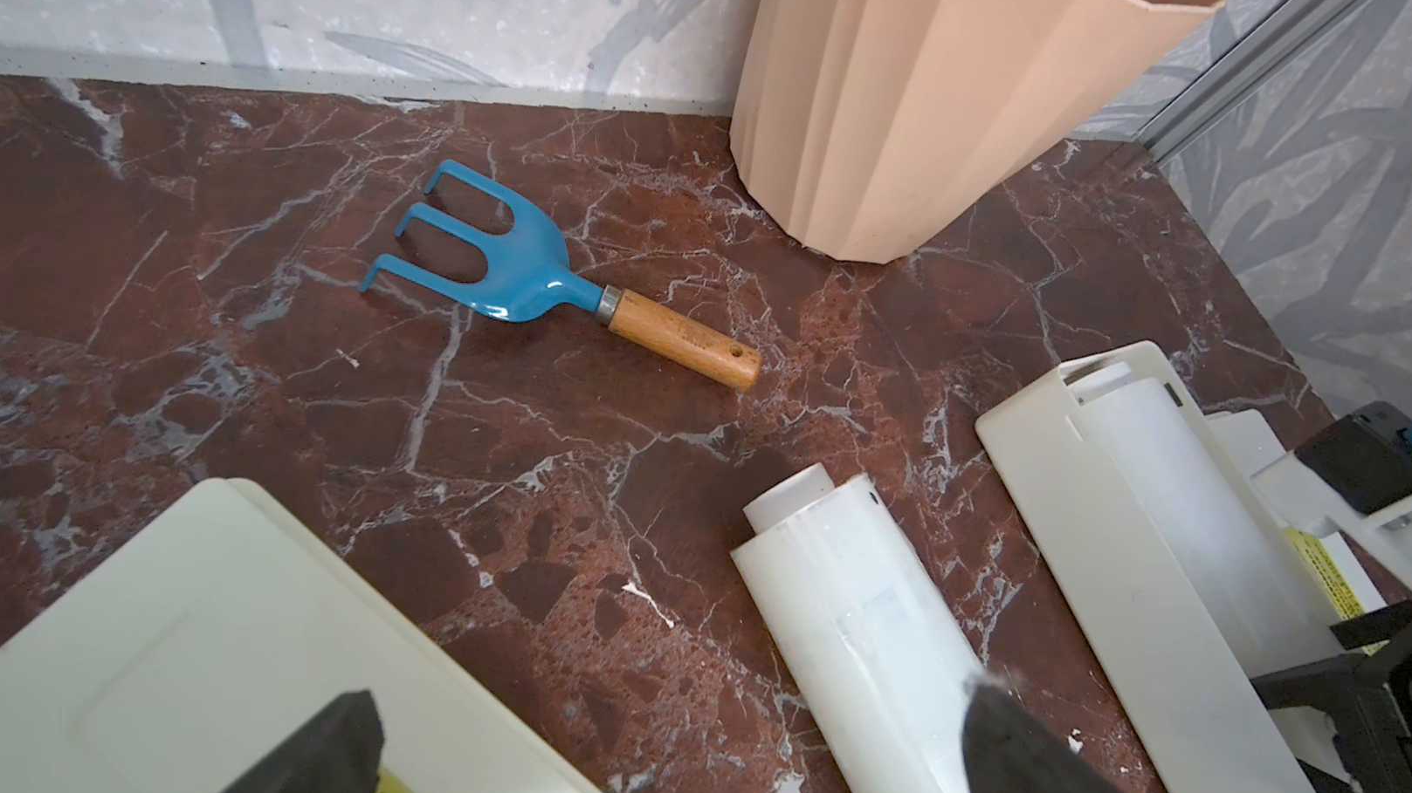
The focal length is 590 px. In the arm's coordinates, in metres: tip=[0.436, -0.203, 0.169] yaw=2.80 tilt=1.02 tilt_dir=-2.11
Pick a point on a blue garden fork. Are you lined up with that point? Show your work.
Blue garden fork: pixel (526, 281)
Going straight down, the gripper lands at: (545, 739)
Offset right in the picture ≈ -0.030 m
Offset up in the picture ≈ 0.181 m
Picture right, in the arm's axes = (cos(yaw), sin(yaw)) = (cos(2.80), sin(2.80)) = (-0.942, 0.335)
Picture up, in the arm's axes = (-sin(yaw), cos(yaw)) = (-0.335, -0.942)
Move = offset right * picture right + offset up * picture up = -0.030 * (-0.942, 0.335) + 0.181 * (-0.335, -0.942) = (-0.032, -0.181) m
Target = tip + move = (0.436, -0.203) + (-0.032, -0.181) = (0.404, -0.384) m
Distance to move = sqrt((-0.032)^2 + (-0.181)^2) = 0.184 m
Lined up (within 0.02 m)? 0.184 >= 0.02, so no
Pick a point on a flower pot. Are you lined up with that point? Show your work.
Flower pot: pixel (940, 49)
Going straight down, the gripper lands at: (545, 739)
Offset right in the picture ≈ 0.123 m
Offset up in the picture ≈ 0.236 m
Picture right, in the arm's axes = (cos(yaw), sin(yaw)) = (cos(2.80), sin(2.80)) = (-0.942, 0.335)
Picture up, in the arm's axes = (-sin(yaw), cos(yaw)) = (-0.335, -0.942)
Move = offset right * picture right + offset up * picture up = 0.123 * (-0.942, 0.335) + 0.236 * (-0.335, -0.942) = (-0.195, -0.181) m
Target = tip + move = (0.436, -0.203) + (-0.195, -0.181) = (0.241, -0.384) m
Distance to move = sqrt((-0.195)^2 + (-0.181)^2) = 0.266 m
Lined up (within 0.02 m)? 0.266 >= 0.02, so no
